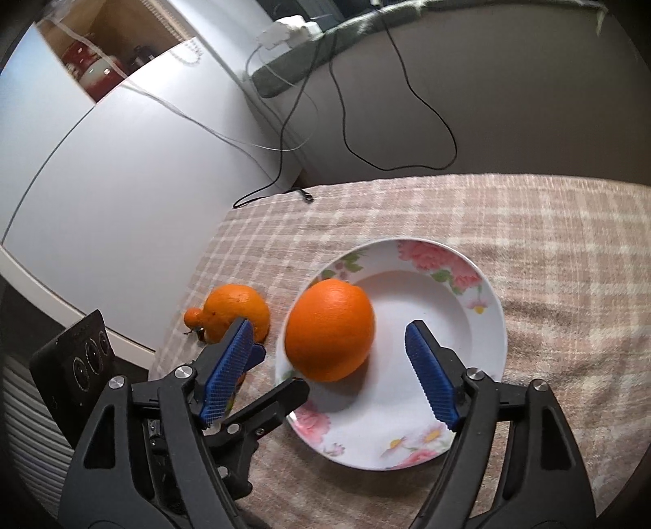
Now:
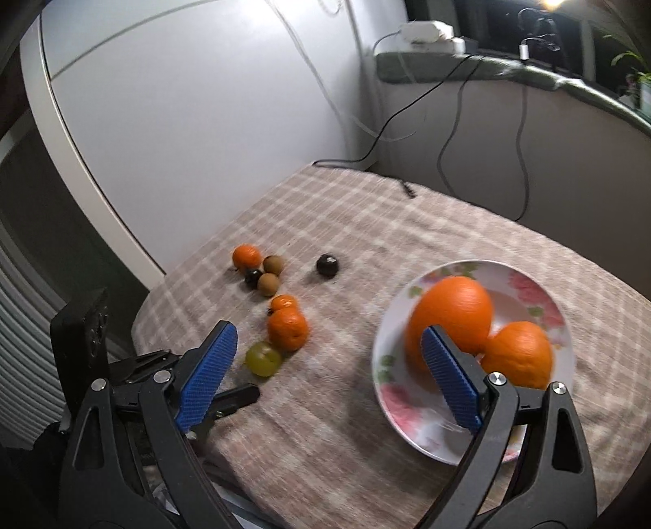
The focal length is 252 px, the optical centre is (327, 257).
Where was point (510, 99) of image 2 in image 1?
[382, 50]
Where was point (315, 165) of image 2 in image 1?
[235, 206]
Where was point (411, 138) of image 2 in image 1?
[317, 135]
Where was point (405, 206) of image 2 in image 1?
[304, 215]
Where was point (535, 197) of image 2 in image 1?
[459, 130]
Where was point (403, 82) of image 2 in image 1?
[284, 89]
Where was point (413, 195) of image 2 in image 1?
[312, 199]
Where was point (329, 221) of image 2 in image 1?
[248, 258]
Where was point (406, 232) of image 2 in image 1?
[306, 242]
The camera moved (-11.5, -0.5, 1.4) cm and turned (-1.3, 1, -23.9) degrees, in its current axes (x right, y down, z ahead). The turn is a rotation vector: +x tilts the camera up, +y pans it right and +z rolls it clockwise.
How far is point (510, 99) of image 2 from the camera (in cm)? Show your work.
Same point in image 1: (382, 50)
Lens distortion: too large to triangulate
Depth by eye ≈ 31.4 cm
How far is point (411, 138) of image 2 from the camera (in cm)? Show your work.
Same point in image 1: (317, 135)
Lens distortion: too large to triangulate
Depth by eye ≈ 55.3 cm
